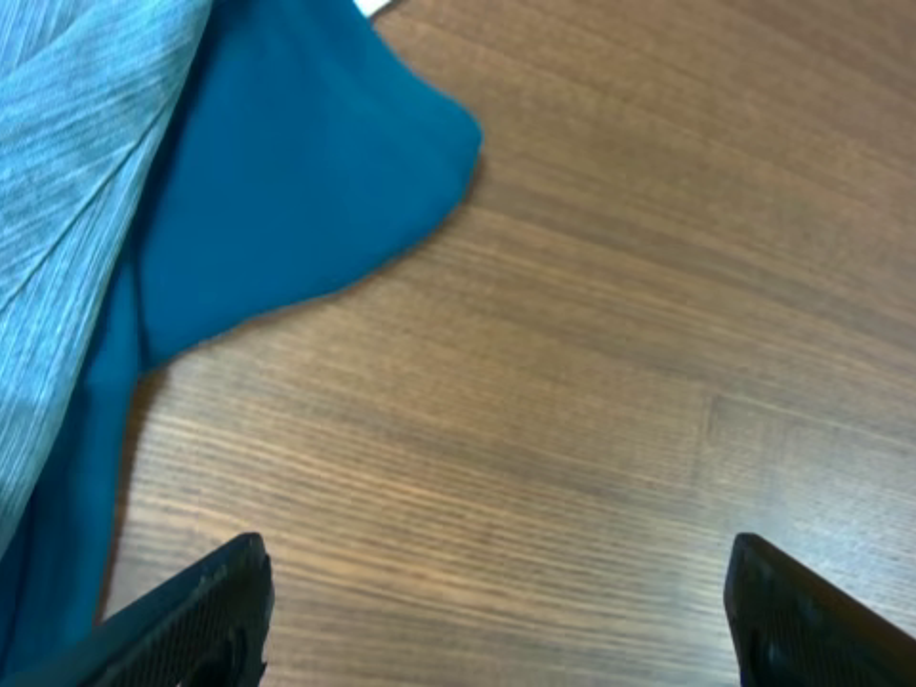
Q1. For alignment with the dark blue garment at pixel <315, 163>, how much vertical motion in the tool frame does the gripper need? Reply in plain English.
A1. In the gripper frame, the vertical correction needed to align with the dark blue garment is 3.7 cm up.

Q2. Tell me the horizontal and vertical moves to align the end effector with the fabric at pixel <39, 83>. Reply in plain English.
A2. Before approaching the fabric at pixel <39, 83>, the arm must first move 11.7 cm left and 6.4 cm up.

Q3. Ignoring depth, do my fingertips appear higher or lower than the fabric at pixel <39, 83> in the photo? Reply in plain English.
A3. The fingertips are lower in the photo.

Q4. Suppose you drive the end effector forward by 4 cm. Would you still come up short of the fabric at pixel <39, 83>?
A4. yes

